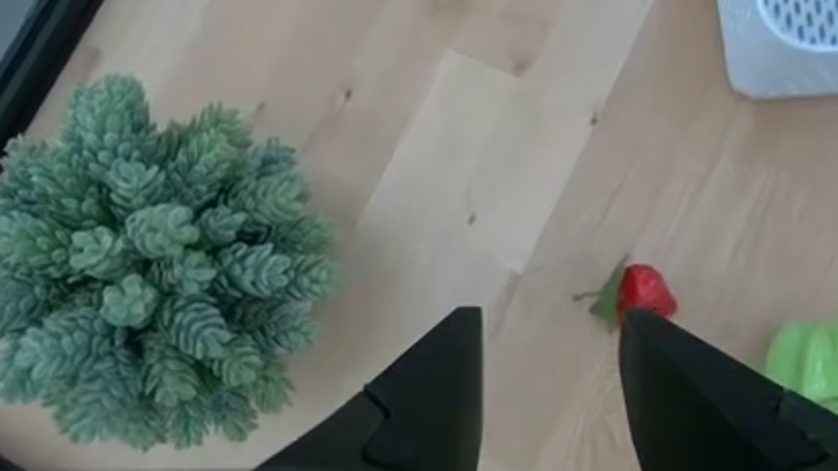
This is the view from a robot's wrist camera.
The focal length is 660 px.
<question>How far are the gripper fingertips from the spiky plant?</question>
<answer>Roughly 18.7 centimetres</answer>
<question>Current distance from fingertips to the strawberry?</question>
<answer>Roughly 21.5 centimetres</answer>
